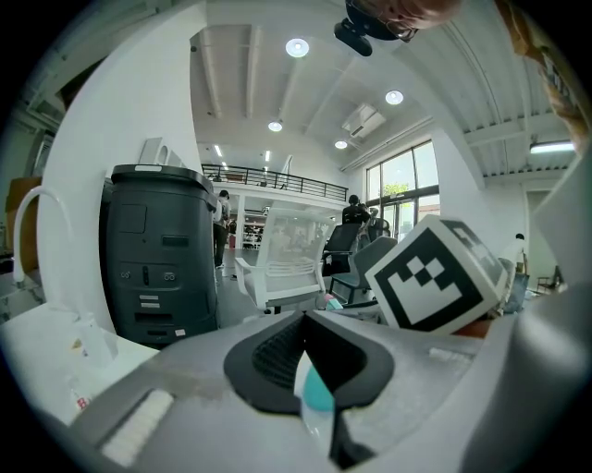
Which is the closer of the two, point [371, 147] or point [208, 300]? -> point [208, 300]
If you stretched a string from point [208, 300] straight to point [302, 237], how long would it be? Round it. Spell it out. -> sixty-one centimetres
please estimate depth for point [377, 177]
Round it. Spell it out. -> four hundred ninety-two centimetres
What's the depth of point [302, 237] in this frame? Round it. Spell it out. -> seventy-nine centimetres
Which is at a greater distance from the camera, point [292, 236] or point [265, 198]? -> point [265, 198]
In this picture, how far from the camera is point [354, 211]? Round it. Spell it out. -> two hundred eight centimetres
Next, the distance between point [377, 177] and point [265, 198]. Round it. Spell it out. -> four hundred sixty centimetres
